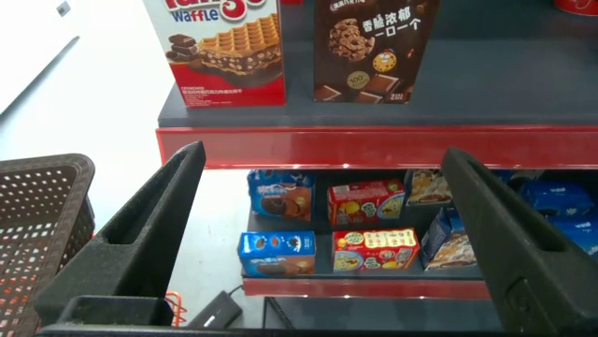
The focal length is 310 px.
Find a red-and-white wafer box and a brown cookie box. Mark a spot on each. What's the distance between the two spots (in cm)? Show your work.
Red-and-white wafer box: at (224, 51), depth ≈ 25.9 cm
Brown cookie box: at (375, 51), depth ≈ 25.3 cm
Offset across the image ≈ 12.7 cm
Depth offset = 25.9 - 25.3 = 0.6 cm
Distance = √(offset across the image² + depth offset²) = √(12.7² + 0.6²) = 12.7 cm
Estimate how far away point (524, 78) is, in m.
0.31
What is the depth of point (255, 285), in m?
0.62
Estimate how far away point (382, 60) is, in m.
0.26
